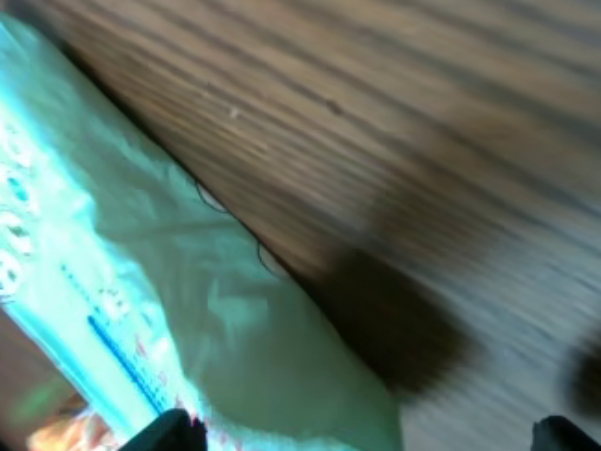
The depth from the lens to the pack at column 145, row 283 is 11.0 cm.
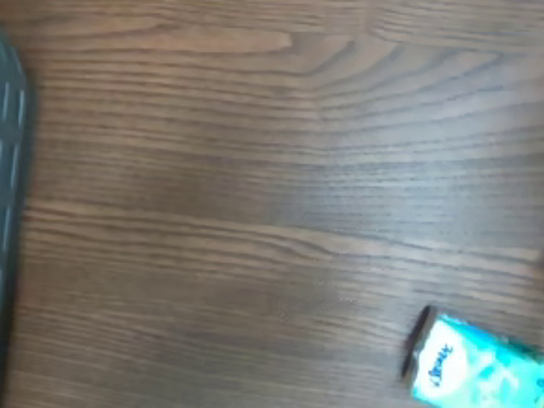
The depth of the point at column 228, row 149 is 38.6 cm.
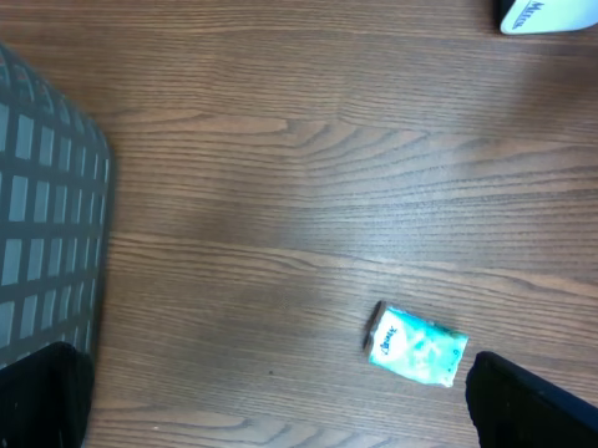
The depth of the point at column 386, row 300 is 37.8 cm.
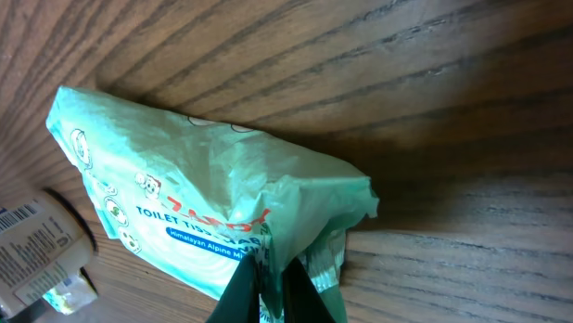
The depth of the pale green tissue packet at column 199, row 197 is 8.3 cm.
